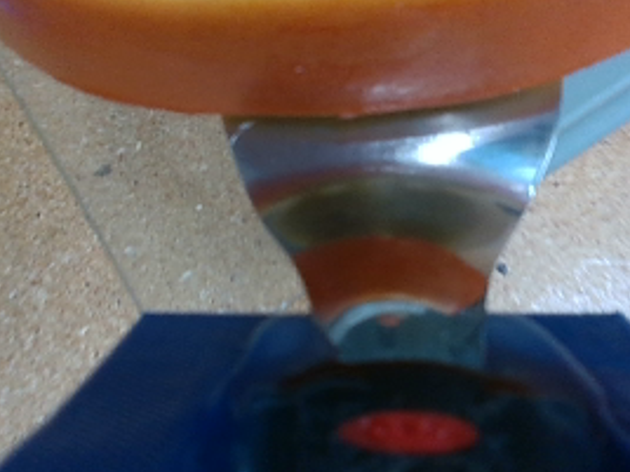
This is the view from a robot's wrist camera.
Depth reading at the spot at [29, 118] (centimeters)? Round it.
28
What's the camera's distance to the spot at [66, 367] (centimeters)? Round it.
26
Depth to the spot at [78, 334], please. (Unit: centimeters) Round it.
26
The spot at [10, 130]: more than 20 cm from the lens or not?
yes
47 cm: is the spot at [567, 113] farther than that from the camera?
no
